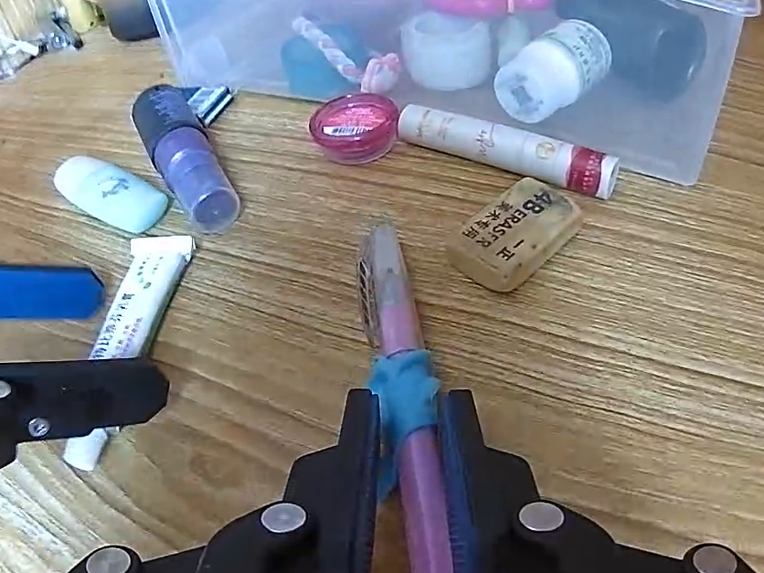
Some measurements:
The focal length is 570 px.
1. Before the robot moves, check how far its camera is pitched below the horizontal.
49 deg.
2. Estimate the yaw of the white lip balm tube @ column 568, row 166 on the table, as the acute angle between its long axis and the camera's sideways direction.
34 deg.
